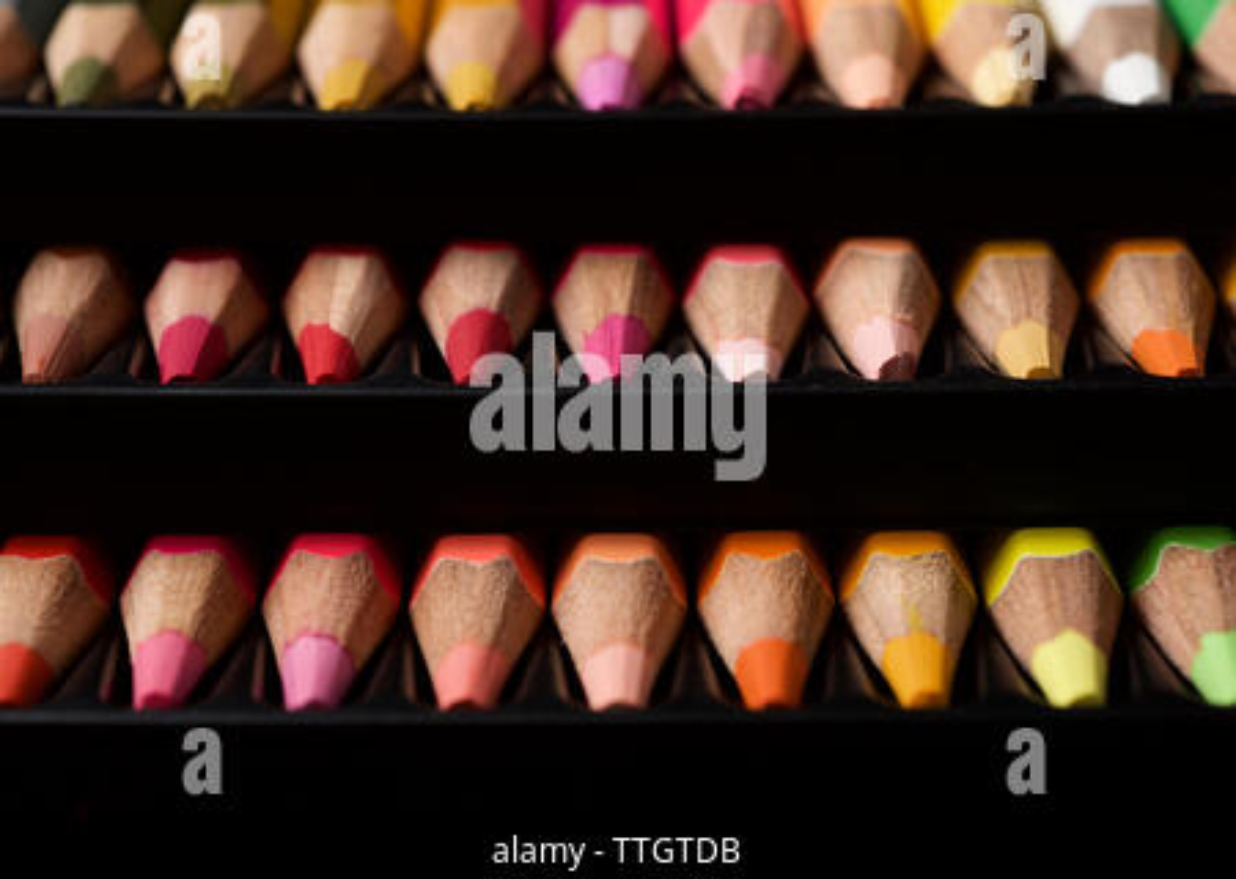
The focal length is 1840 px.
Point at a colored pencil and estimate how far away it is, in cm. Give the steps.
Position in the image: (1056, 611)
Opposite edges: (1031, 528), (1086, 704)
Span in pixels = sqrt((1086 - 1031)^2 + (704 - 528)^2) = 184 px
Real span ≈ 1.0 cm
Depth = focal length * real span / span in pixels = 1840 * 1.0 / 184 = 10.0 cm
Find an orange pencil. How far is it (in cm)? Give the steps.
Position in the image: (767, 613)
Opposite edges: (759, 531), (773, 707)
Span in pixels = sqrt((773 - 759)^2 + (707 - 531)^2) = 177 px
Real span ≈ 1.0 cm
Depth = focal length * real span / span in pixels = 1840 * 1.0 / 177 = 10.4 cm
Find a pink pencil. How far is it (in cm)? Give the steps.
Position in the image: (328, 613)
Opposite edges: (300, 710), (352, 534)
Span in pixels = sqrt((352 - 300)^2 + (710 - 534)^2) = 184 px
Real span ≈ 1.0 cm
Depth = focal length * real span / span in pixels = 1840 * 1.0 / 184 = 10.0 cm
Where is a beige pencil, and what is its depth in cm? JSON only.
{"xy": [70, 311], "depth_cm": 10.6}
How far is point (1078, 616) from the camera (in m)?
0.103
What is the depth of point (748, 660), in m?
0.103
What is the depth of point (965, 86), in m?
0.107
